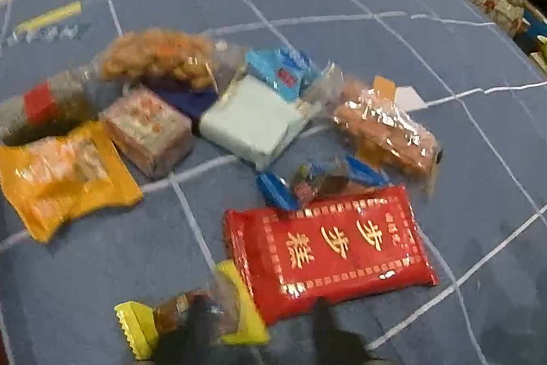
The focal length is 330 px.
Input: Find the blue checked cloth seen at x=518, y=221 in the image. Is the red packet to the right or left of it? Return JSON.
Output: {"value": "left"}
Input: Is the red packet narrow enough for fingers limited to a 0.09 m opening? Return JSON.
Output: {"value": true}
